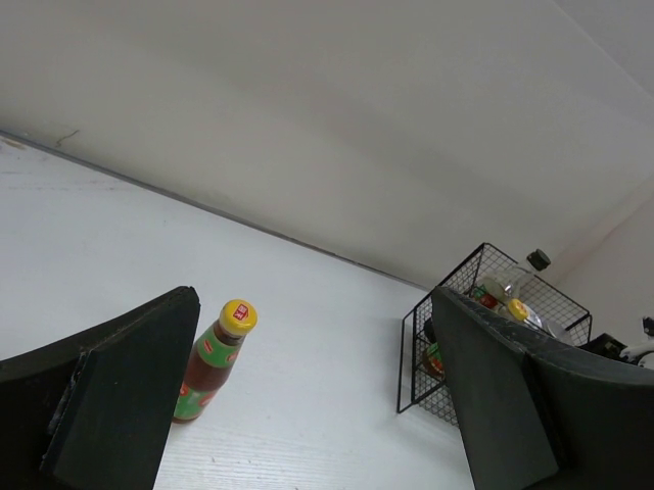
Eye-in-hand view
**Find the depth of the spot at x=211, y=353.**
Its depth is about 37.2 cm.

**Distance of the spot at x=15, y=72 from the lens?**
Its depth is about 54.7 cm.

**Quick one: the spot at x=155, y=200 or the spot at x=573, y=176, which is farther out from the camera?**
My answer is the spot at x=573, y=176.

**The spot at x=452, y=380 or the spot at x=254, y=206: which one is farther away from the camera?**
The farther one is the spot at x=254, y=206.

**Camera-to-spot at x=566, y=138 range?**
I'd say 73.5 cm.

